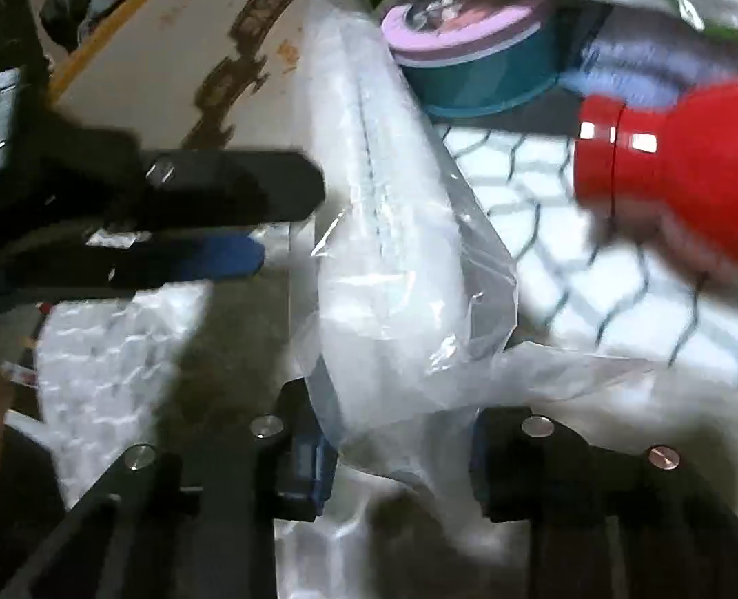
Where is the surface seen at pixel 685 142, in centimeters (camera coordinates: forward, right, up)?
(8.7, 8.8, 4.1)

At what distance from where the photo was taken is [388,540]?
141mm

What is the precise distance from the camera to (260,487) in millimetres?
70

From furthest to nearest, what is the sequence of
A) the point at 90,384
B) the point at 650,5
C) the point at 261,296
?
1. the point at 90,384
2. the point at 261,296
3. the point at 650,5

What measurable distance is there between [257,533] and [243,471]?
0.050ft

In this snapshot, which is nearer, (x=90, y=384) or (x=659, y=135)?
(x=659, y=135)

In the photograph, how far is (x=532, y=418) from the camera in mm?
84

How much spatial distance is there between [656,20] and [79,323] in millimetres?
484

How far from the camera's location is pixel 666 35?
12.9 cm

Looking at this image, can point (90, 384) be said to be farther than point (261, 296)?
Yes

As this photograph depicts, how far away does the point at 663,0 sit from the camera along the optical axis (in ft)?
0.362

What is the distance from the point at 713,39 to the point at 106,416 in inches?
16.17

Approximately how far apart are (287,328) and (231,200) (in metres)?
0.111

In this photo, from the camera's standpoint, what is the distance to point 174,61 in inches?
7.32

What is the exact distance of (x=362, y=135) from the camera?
13.2 cm

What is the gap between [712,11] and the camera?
0.320ft

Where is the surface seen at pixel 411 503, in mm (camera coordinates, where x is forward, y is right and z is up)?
(144, 14, -76)

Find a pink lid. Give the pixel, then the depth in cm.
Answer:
[465,37], 17.1 cm
